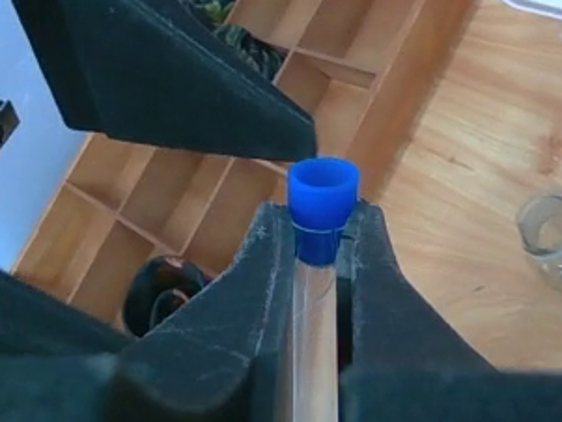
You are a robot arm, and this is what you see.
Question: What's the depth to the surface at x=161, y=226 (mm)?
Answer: I'd say 648mm.

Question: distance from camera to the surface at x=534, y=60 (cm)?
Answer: 50.2cm.

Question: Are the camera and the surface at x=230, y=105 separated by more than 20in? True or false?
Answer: false

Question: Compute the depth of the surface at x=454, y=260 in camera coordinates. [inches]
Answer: The depth is 19.3in.

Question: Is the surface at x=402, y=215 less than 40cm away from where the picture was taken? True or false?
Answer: false

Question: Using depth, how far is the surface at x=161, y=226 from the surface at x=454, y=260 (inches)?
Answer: ~10.0in

